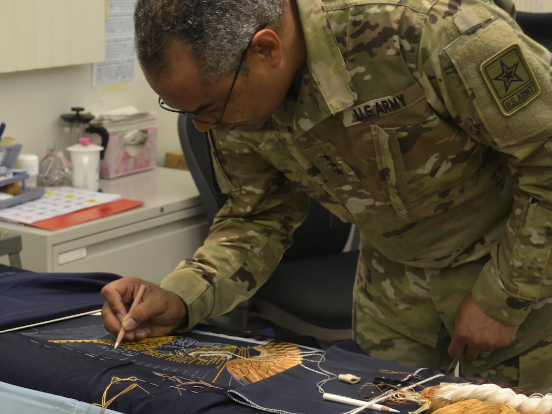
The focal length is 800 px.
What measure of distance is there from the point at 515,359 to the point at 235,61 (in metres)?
0.75

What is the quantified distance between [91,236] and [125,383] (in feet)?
3.78

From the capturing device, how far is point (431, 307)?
4.69ft

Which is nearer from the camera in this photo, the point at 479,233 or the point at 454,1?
the point at 454,1

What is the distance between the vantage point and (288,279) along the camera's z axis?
7.77 feet

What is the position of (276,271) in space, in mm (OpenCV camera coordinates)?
(3, 196, 2420)

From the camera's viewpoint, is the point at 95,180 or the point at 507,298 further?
the point at 95,180

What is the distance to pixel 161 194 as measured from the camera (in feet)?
8.36

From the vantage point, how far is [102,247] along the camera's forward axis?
2.23m

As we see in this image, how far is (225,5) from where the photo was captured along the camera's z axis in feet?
3.33

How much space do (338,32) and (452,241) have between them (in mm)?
427

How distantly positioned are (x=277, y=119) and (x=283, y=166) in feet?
0.42

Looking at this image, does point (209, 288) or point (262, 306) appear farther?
point (262, 306)

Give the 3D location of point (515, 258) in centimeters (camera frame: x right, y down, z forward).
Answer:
(37, 8, 121)

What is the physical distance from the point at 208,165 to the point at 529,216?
4.45 feet

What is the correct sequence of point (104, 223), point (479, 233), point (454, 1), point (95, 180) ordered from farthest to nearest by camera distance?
point (95, 180)
point (104, 223)
point (479, 233)
point (454, 1)

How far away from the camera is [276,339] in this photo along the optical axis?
1305 millimetres

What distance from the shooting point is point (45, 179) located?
256cm

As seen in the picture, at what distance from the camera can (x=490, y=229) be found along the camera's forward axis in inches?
53.8

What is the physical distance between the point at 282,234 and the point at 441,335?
13.7 inches

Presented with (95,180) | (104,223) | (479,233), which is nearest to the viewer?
(479,233)

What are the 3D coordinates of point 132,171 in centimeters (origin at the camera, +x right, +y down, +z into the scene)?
(-51, -13, 284)

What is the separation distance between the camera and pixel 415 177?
4.11 ft
